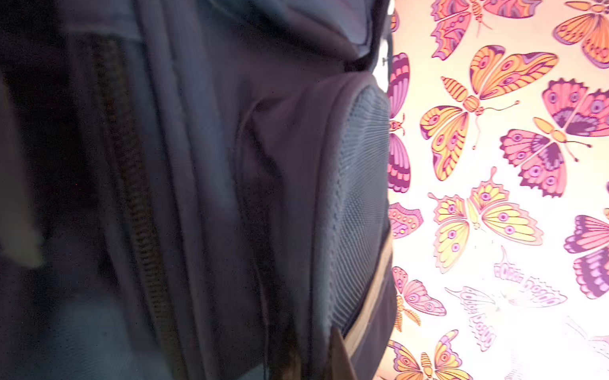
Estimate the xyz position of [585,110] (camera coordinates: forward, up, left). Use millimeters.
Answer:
(552, 157, -599)

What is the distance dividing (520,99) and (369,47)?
663 mm

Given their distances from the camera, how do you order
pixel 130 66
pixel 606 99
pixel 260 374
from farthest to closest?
pixel 606 99, pixel 260 374, pixel 130 66

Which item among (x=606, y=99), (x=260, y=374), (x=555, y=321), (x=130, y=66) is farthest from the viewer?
(x=555, y=321)

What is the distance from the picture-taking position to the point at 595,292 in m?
0.580

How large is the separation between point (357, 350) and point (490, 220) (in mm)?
666

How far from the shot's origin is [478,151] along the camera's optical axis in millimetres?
632

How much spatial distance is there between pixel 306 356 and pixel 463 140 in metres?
0.704

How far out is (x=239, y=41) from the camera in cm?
7.2

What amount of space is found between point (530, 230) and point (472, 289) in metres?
0.191

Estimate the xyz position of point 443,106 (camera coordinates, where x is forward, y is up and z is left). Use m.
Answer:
(0.649, 0.193, -0.342)

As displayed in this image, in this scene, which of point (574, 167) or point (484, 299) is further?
point (484, 299)

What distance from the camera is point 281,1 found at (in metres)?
0.073

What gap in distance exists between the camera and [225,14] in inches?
2.60

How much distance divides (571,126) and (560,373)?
539 millimetres

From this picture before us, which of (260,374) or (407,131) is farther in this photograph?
(407,131)

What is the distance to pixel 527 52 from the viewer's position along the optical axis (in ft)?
1.893

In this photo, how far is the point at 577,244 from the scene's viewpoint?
58.2 centimetres

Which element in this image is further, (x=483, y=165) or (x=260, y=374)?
(x=483, y=165)

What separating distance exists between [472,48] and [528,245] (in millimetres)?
455

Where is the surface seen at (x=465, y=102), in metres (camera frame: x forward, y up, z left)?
(0.631, 0.197, -0.387)

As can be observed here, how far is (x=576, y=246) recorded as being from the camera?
1.910 ft

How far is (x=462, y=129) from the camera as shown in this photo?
63.9 cm
